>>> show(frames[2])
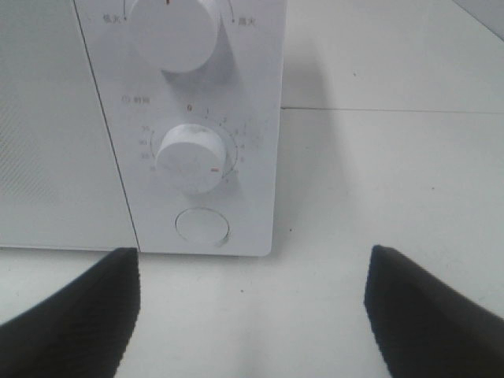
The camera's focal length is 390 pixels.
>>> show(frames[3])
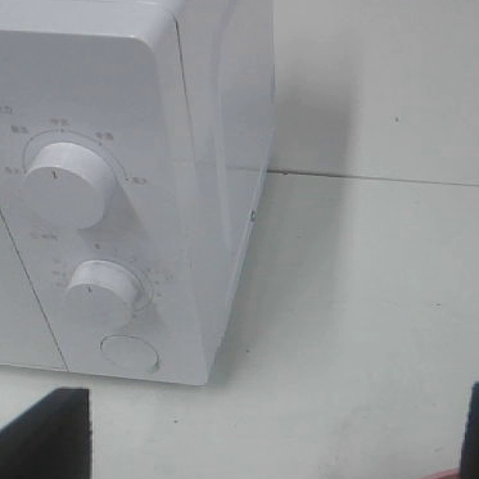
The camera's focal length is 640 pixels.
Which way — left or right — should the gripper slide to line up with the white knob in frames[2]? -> left
